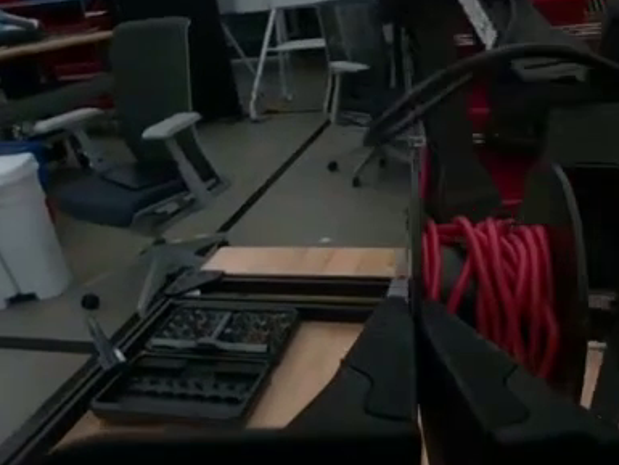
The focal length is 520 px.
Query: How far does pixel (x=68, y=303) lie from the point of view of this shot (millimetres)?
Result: 2383 millimetres
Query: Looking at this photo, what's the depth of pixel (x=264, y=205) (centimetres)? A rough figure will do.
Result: 307 centimetres
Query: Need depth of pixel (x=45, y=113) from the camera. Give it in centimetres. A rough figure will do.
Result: 310 centimetres
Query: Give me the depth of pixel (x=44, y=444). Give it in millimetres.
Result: 513 millimetres
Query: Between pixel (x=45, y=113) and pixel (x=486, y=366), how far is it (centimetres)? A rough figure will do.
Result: 344 centimetres
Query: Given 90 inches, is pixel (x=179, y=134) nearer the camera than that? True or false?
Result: True
